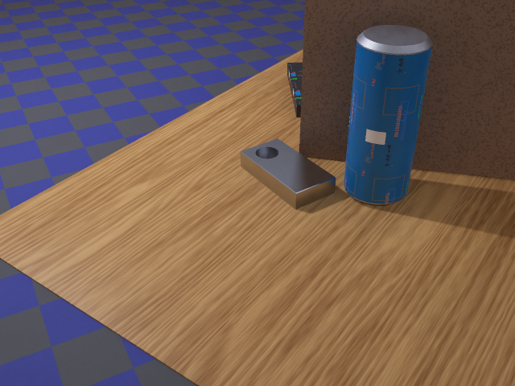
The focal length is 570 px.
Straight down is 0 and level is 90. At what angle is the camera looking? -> 56°
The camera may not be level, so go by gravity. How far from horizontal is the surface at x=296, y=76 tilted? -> 0°
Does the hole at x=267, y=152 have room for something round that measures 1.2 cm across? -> yes
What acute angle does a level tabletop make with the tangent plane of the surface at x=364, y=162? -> 90°
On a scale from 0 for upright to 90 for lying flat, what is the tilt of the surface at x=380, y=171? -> 0°
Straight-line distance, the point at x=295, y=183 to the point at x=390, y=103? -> 10.2 cm
